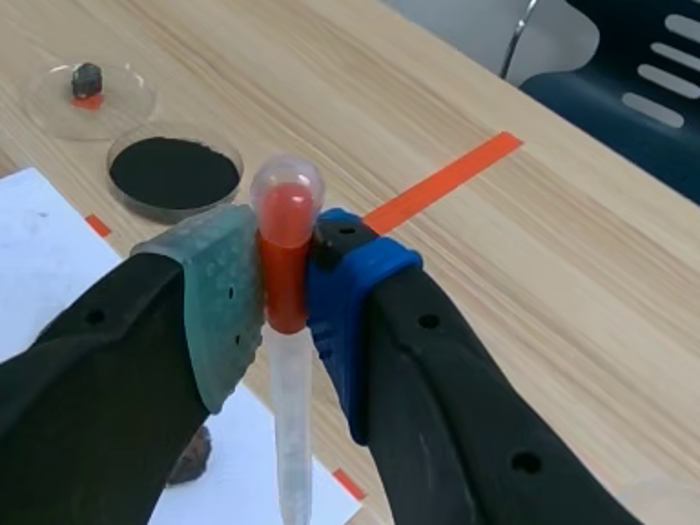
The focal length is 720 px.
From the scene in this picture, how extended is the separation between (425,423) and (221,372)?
0.045m

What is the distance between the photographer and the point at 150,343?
0.295 ft

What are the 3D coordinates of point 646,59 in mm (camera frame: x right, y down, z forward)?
(482, -331, 1137)

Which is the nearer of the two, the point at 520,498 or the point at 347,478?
the point at 520,498

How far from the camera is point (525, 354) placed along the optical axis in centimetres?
44.4

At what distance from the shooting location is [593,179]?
57.6cm

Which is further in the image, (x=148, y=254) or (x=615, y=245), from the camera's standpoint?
(x=615, y=245)

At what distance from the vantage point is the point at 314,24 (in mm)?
650

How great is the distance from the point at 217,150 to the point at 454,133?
0.640ft

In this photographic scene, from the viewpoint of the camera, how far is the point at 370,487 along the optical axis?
367 millimetres

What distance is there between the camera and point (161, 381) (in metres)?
0.094

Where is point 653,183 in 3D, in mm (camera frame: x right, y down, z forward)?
(253, -66, 590)

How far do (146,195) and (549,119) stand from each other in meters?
0.357

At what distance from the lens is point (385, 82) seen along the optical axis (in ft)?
2.002

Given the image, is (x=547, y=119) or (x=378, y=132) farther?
(x=547, y=119)

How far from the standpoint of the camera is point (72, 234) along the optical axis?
0.435 metres

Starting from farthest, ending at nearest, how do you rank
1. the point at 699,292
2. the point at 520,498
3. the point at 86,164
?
the point at 699,292, the point at 86,164, the point at 520,498

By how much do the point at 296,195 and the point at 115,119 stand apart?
0.435 meters

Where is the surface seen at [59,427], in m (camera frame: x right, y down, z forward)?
(-0.030, 0.017, 0.074)

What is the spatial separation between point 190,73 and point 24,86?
0.123 metres

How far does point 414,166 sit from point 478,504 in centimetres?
49.0

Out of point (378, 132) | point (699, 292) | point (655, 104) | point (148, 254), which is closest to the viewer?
point (148, 254)

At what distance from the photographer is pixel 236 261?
112mm
